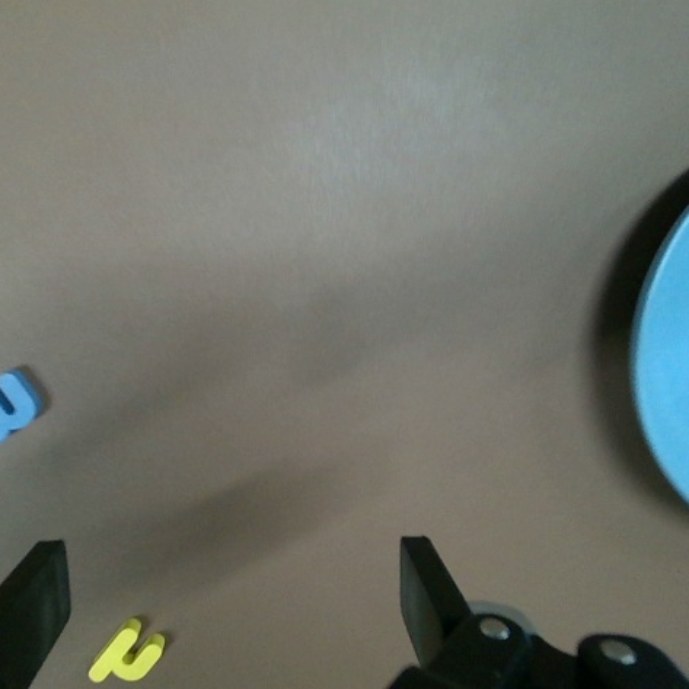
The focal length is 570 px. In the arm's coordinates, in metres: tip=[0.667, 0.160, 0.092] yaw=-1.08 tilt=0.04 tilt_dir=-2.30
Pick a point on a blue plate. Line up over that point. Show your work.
Blue plate: at (685, 318)
Going straight down, the gripper lands at: (243, 439)
Error right in the image ≈ 0.201 m
Error up in the image ≈ 0.054 m
Image right, in the arm's axes = (cos(yaw), sin(yaw)) = (cos(-1.08), sin(-1.08)) = (0.471, -0.882)
Image up, in the arm's axes = (-sin(yaw), cos(yaw)) = (0.882, 0.471)
Move = error right * image right + error up * image up = 0.201 * (0.471, -0.882) + 0.054 * (0.882, 0.471) = (0.142, -0.152) m
Target = tip + move = (0.667, 0.160) + (0.142, -0.152) = (0.809, 0.008) m
Distance to move = sqrt(0.142^2 + (-0.152)^2) = 0.208 m
Lined up before moving (within 0.02 m)? 0.208 >= 0.02, so no
